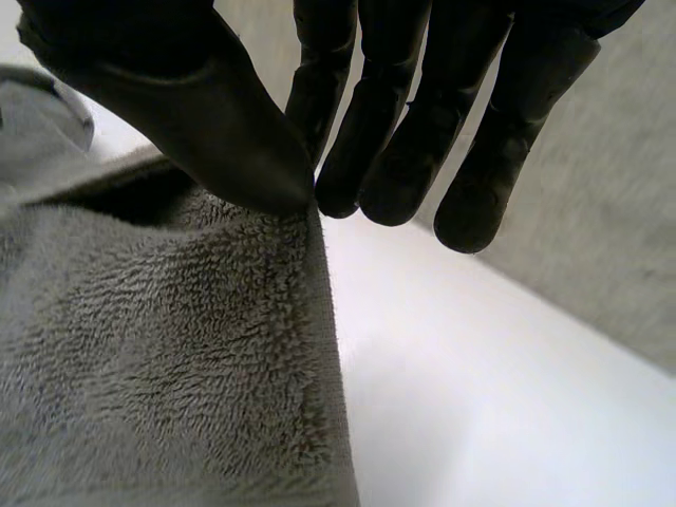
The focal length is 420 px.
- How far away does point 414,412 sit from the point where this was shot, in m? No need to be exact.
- ~0.31 m
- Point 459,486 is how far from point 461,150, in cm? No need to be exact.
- ~52 cm
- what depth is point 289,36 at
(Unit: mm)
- ~809 mm
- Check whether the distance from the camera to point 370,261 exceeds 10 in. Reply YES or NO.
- YES
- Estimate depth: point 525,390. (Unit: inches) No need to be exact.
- ~15 in
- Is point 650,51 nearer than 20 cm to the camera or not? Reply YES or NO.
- NO
